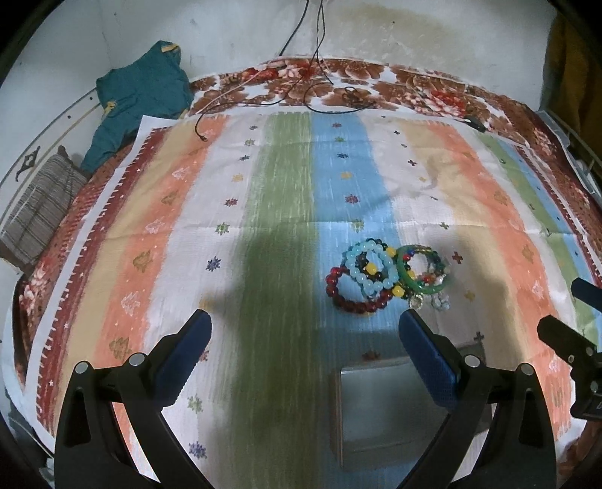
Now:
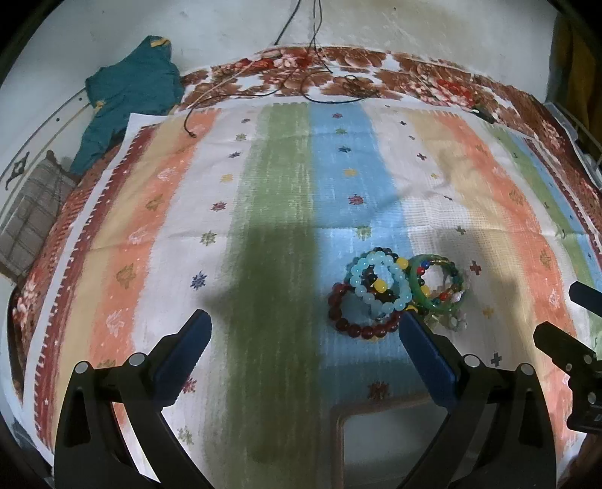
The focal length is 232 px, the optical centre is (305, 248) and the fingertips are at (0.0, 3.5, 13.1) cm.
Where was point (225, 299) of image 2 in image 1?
[238, 278]
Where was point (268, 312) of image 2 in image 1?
[275, 289]
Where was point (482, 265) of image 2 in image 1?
[463, 255]
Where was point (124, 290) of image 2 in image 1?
[141, 274]
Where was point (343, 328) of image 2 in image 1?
[339, 303]
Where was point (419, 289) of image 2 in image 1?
[405, 273]
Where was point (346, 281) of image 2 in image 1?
[342, 265]
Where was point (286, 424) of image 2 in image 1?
[289, 386]
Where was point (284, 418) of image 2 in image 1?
[288, 380]
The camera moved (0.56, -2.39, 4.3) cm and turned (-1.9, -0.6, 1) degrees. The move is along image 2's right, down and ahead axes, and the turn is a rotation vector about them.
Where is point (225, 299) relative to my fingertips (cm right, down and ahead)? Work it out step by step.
In image 1: (238, 278)
Lens distortion: small
Without the rotation = (238, 278) rotated by (1.9, 0.6, -1) degrees = (241, 271)
Parallax in y = 271 - 299 = -28 px
Pixels from centre = 271 - 248 = 23 px
Depth = (focal length * move down - pixels from centre * move ahead) / parallax = (232 * (-2.39) - 23 * 4.3) / (-28) = (-554.48 - 98.9) / (-28) = -653.38 / (-28) = 23.3 cm
Right of the camera ~ -8.5 cm
Down from the camera ~ 5.5 cm
Offset = (right, down, depth) - fingertips = (-8.5, 5.5, 23.3) - (0.0, 3.5, 13.1) = (-8.5, 2.0, 10.2) cm
Between the fingers? no
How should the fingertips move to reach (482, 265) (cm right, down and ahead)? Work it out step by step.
In image 1: (463, 255)
Lens distortion: too large to triangulate
Depth by eye ~ 22.9 cm
Right of the camera ~ 22.3 cm
Down from the camera ~ 2.1 cm
Offset = (right, down, depth) - fingertips = (22.3, 2.1, 22.9) - (0.0, 3.5, 13.1) = (22.3, -1.4, 9.8) cm
Between the fingers? no
